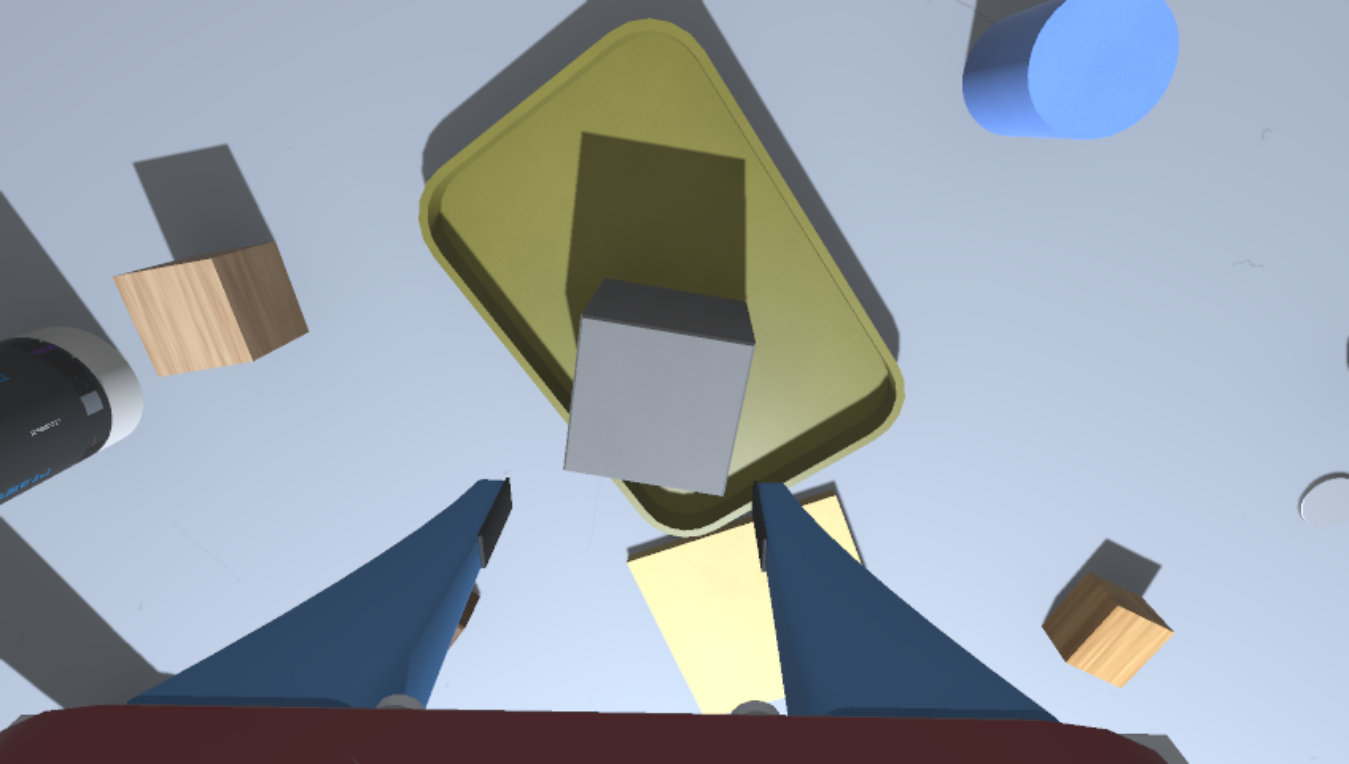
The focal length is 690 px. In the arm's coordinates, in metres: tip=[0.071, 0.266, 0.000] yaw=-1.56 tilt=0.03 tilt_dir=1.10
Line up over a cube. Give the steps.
Cube: pixel (659, 385)
Where the gripper would land: (656, 370)
Gap right in the image ≈ 0.001 m
Gap up in the image ≈ -0.005 m
Image right, in the arm's axes = (cos(yaw), sin(yaw)) = (cos(-1.56), sin(-1.56)) = (0.011, -1.000)
Image up, in the arm's axes = (-sin(yaw), cos(yaw)) = (1.000, 0.011)
Move = gap right × image right + gap up × image up = 0.001 × (0.011, -1.000) + (-0.005) × (1.000, 0.011) = (-0.005, -0.001) m
Target = tip + move = (0.071, 0.266) + (-0.005, -0.001) = (0.066, 0.265) m
Length of the move = √((-0.005)² + (-0.001)²) = 0.005 m
Lined up before moving (within 0.02 m)? 0.005 < 0.02, so yes
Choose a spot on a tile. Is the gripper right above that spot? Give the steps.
Tile: pixel (724, 607)
Where the gripper would land: (656, 370)
Gap right in the image ≈ 0.025 m
Gap up in the image ≈ -0.119 m
Image right, in the arm's axes = (cos(yaw), sin(yaw)) = (cos(-1.56), sin(-1.56)) = (0.011, -1.000)
Image up, in the arm's axes = (-sin(yaw), cos(yaw)) = (1.000, 0.011)
Move = gap right × image right + gap up × image up = 0.025 × (0.011, -1.000) + (-0.119) × (1.000, 0.011) = (-0.119, -0.026) m
Target = tip + move = (0.071, 0.266) + (-0.119, -0.026) = (-0.048, 0.240) m
Length of the move = √((-0.119)² + (-0.026)²) = 0.122 m
Lined up (within 0.02 m)? 0.122 ≥ 0.02, so no
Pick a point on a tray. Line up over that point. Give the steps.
Tray: pixel (664, 218)
Where the gripper would land: (656, 370)
Gap right in the image ≈ -0.001 m
Gap up in the image ≈ 0.036 m
Image right, in the arm's axes = (cos(yaw), sin(yaw)) = (cos(-1.56), sin(-1.56)) = (0.011, -1.000)
Image up, in the arm's axes = (-sin(yaw), cos(yaw)) = (1.000, 0.011)
Move = gap right × image right + gap up × image up = -0.001 × (0.011, -1.000) + 0.036 × (1.000, 0.011) = (0.036, 0.001) m
Target = tip + move = (0.071, 0.266) + (0.036, 0.001) = (0.107, 0.267) m
Length of the move = √(0.036² + 0.001²) = 0.036 m
Lined up before moving (within 0.02 m)? 0.036 ≥ 0.02, so no
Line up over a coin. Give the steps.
Coin: pixel (1325, 502)
Where the gripper would land: (656, 370)
Gap right in the image ≈ 0.247 m
Gap up in the image ≈ -0.065 m
Image right, in the arm's axes = (cos(yaw), sin(yaw)) = (cos(-1.56), sin(-1.56)) = (0.011, -1.000)
Image up, in the arm's axes = (-sin(yaw), cos(yaw)) = (1.000, 0.011)
Move = gap right × image right + gap up × image up = 0.247 × (0.011, -1.000) + (-0.065) × (1.000, 0.011) = (-0.062, -0.248) m
Target = tip + move = (0.071, 0.266) + (-0.062, -0.248) = (0.009, 0.018) m
Length of the move = √((-0.062)² + (-0.248)²) = 0.256 m
Lined up before moving (within 0.02 m)? 0.256 ≥ 0.02, so no
